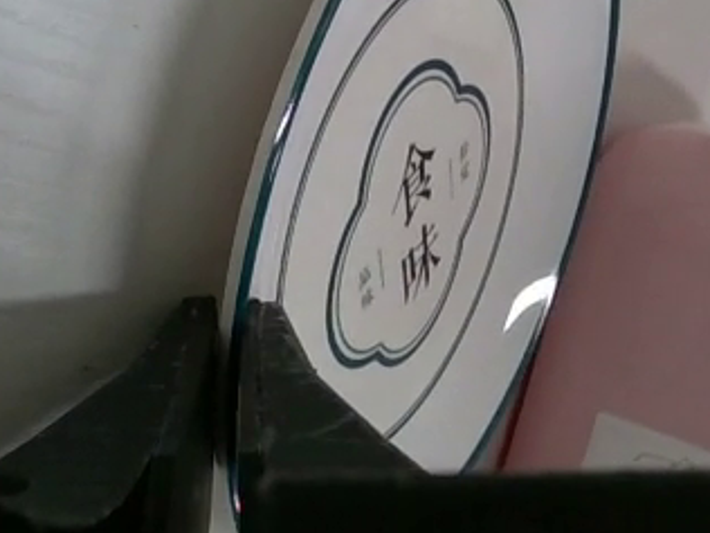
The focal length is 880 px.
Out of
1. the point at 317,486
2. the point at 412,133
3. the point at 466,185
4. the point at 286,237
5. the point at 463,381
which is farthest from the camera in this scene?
the point at 463,381

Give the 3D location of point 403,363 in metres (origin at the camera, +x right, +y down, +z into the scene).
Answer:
(0.012, 0.024, 0.224)

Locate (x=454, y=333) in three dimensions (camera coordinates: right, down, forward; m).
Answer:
(0.027, 0.018, 0.248)

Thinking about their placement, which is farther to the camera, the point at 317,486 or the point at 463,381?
the point at 463,381

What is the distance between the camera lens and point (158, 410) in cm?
9.4

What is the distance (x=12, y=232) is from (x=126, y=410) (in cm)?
3.0

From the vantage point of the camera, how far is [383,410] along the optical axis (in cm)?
22.2

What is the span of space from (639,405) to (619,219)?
6.8 cm

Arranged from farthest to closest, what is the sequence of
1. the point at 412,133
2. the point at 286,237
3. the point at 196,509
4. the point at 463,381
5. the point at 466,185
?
the point at 463,381, the point at 466,185, the point at 412,133, the point at 286,237, the point at 196,509

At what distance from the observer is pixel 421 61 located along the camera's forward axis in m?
0.179

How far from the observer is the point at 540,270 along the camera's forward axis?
286 millimetres

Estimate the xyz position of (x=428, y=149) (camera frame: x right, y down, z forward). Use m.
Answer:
(0.016, -0.026, 0.195)

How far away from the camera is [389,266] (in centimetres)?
19.8

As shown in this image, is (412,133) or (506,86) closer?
(412,133)

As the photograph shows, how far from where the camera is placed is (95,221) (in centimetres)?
11.8

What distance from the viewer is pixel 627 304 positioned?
1.093 feet

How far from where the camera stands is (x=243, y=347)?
0.392 ft

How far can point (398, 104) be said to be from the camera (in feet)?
0.579

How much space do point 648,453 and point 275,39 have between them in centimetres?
24.2

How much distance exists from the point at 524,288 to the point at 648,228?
0.076m

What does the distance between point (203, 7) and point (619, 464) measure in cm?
26.2

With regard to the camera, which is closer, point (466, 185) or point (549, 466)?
point (466, 185)

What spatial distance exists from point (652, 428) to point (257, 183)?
0.236 m
